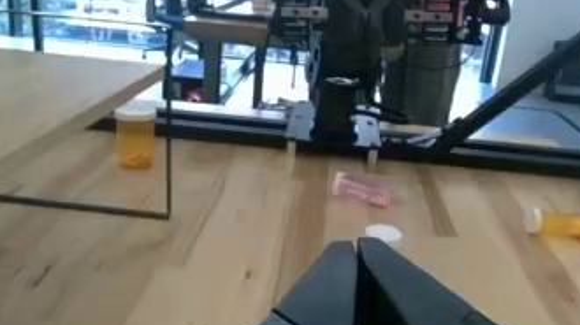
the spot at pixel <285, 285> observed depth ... 452 mm.
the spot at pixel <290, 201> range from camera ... 605 mm.
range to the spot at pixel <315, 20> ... 585 mm.
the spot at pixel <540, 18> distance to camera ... 3713 mm.
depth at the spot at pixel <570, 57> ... 691 mm.
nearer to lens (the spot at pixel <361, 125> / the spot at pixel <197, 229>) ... The spot at pixel <197, 229>.
